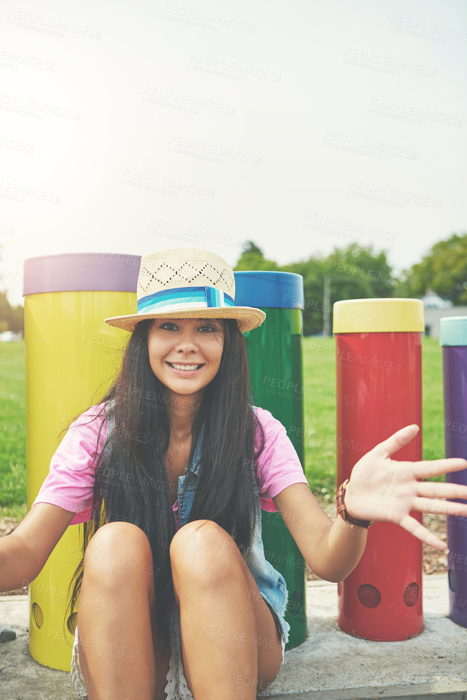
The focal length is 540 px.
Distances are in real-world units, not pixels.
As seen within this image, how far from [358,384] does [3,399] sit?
274 inches

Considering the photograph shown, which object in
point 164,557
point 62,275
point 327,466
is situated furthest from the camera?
point 327,466

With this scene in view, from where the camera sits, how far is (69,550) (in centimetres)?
229

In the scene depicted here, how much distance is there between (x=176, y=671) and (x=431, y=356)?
43.5 feet

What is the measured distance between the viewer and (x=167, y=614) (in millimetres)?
1856

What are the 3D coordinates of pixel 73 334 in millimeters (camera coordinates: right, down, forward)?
(-677, -64, 2285)

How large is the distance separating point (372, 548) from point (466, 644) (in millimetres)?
588

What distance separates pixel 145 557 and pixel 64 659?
3.41 ft

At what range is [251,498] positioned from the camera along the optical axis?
1.92 m

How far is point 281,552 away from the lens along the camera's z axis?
2484 mm

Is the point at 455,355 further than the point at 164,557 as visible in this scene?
Yes

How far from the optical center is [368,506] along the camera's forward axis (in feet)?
4.95

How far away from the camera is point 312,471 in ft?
17.5

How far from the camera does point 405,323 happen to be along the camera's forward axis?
2.51 meters

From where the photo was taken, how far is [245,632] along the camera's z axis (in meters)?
1.57

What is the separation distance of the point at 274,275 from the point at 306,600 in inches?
67.8

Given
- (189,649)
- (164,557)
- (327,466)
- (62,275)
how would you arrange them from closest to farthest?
(189,649) < (164,557) < (62,275) < (327,466)

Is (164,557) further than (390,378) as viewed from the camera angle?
No

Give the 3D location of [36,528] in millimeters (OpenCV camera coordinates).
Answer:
(-610, 552, 1675)

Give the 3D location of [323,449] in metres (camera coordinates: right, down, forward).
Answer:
(1.02, 1.13, 6.16)

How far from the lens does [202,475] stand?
1933mm

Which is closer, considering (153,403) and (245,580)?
(245,580)

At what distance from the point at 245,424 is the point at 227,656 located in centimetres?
75
